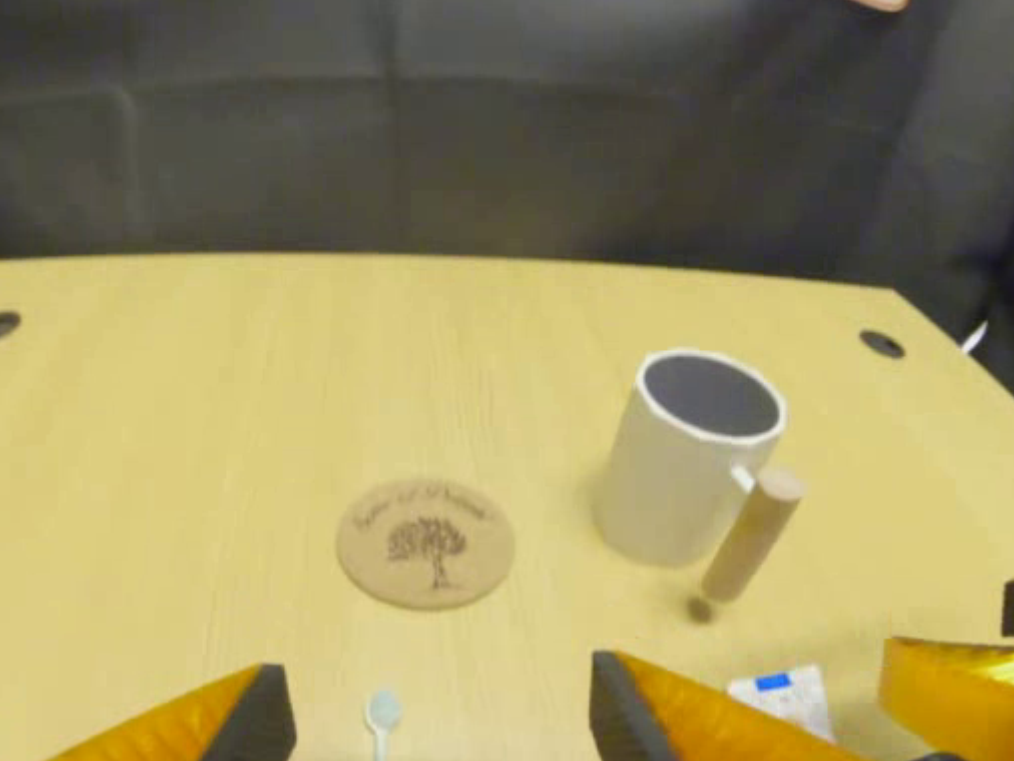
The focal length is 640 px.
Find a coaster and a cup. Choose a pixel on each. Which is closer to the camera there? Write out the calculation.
Coaster: at (419, 533), depth ~ 35.9 cm
Cup: at (688, 483), depth ~ 30.8 cm
Comparison: 30.8 < 35.9
Answer: cup
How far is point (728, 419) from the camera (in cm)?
34.2
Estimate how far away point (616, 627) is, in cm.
31.1
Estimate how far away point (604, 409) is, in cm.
48.2
